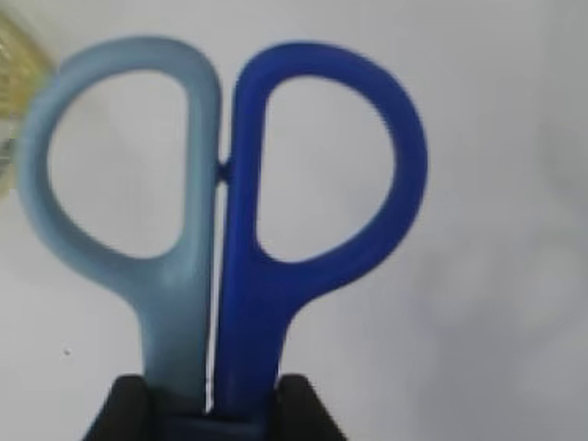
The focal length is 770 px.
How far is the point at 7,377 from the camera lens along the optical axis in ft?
0.870

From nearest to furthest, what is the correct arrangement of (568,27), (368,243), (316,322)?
(368,243) → (568,27) → (316,322)

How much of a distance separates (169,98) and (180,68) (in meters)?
0.152

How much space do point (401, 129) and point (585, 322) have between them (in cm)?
14.0

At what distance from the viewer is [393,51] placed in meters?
0.226

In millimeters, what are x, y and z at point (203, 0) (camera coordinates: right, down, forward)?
(-28, -68, 238)

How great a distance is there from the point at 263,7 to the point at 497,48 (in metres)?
0.068

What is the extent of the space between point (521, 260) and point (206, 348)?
0.444 ft

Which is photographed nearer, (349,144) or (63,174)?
(349,144)

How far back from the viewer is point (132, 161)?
0.247 m

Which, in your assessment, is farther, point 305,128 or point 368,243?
point 305,128

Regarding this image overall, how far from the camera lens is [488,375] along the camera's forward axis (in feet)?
0.737

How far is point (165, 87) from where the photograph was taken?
0.243m

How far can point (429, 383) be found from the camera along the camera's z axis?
0.229m

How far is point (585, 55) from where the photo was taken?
214 millimetres

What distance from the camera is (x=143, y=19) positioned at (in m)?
0.243

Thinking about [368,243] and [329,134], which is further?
[329,134]

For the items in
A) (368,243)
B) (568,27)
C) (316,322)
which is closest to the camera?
(368,243)

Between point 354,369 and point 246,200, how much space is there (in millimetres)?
144

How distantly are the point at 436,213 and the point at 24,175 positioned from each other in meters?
0.147

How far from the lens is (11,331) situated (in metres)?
0.263

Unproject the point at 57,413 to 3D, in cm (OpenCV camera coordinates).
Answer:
(-8.2, 6.7, 26.1)

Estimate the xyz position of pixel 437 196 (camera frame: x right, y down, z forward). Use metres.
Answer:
(0.041, -0.007, 0.225)
